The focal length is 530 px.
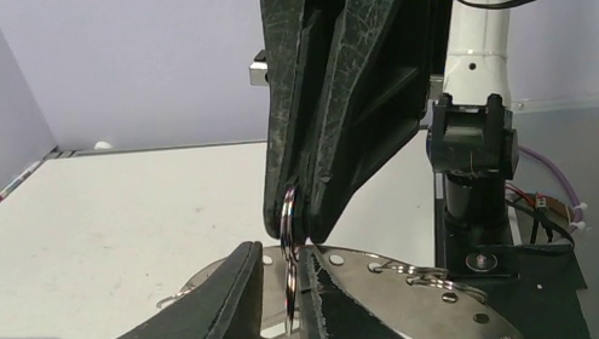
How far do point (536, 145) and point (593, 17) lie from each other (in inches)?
7.98

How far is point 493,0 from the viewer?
0.48 meters

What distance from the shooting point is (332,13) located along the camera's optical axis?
6.85 inches

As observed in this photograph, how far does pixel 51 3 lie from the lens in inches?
35.58

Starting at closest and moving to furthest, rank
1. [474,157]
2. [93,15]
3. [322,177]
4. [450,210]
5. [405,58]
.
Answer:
[322,177] → [405,58] → [474,157] → [450,210] → [93,15]

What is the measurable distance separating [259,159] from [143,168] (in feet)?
0.67

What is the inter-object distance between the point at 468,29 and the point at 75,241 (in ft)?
1.88

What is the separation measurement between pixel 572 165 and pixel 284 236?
0.61m

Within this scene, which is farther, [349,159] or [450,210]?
[450,210]

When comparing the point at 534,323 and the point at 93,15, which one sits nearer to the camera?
the point at 534,323

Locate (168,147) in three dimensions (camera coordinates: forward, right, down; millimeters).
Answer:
(999, -248, -42)

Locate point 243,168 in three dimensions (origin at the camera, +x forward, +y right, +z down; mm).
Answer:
(813, -86, 0)

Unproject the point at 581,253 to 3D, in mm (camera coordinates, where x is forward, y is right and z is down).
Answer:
(525, 286, 85)

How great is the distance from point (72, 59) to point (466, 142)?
75.0 centimetres

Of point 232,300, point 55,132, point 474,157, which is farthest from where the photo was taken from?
point 55,132

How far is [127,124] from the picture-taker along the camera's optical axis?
100.4 centimetres

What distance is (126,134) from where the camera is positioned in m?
1.02

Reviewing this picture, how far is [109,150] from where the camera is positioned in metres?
1.03

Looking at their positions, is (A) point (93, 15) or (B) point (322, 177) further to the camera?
(A) point (93, 15)

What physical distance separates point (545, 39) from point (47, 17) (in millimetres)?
814

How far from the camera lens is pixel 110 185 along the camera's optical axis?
0.85m

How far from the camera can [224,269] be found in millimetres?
118

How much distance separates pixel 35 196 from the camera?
0.86 m
